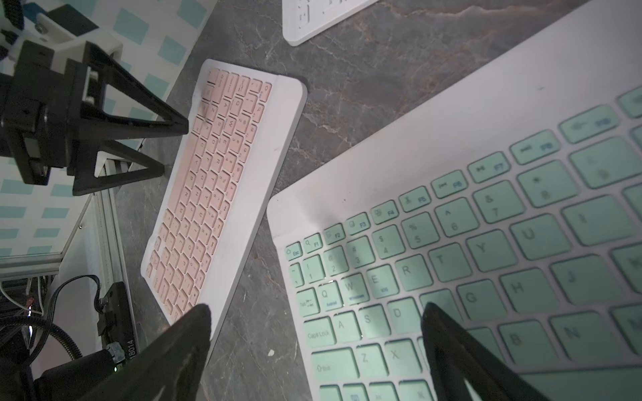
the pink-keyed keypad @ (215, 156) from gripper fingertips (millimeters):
173
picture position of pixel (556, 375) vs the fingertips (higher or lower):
lower
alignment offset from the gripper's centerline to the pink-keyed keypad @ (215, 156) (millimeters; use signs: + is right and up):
-97, 23
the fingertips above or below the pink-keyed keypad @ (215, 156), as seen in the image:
below
